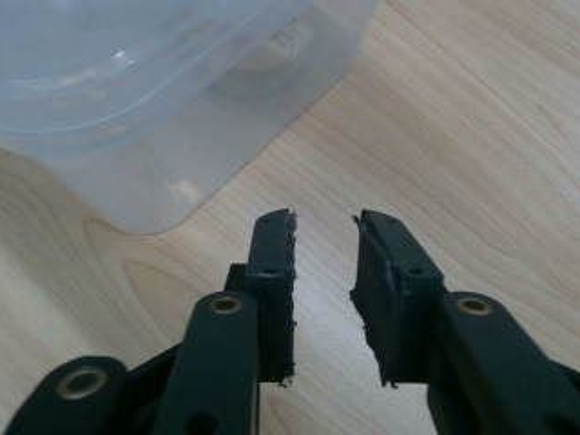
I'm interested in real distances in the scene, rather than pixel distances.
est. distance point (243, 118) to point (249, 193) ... 1.7 inches
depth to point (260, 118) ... 8.3 inches
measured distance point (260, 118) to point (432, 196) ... 4.0 inches
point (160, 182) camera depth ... 7.6 inches
